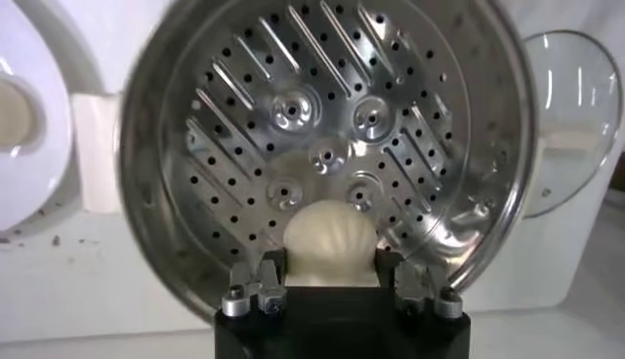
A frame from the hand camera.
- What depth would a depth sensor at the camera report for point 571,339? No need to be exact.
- 52 centimeters.
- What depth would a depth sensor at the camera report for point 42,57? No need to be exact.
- 33 centimeters.
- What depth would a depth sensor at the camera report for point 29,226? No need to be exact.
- 38 centimeters.
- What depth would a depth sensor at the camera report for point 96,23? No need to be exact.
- 33 centimeters.
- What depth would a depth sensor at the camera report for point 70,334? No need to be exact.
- 44 centimeters.
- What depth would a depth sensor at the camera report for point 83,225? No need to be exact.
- 39 centimeters.
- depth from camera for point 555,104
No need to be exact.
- 47 centimeters.
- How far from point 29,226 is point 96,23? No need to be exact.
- 25 centimeters.
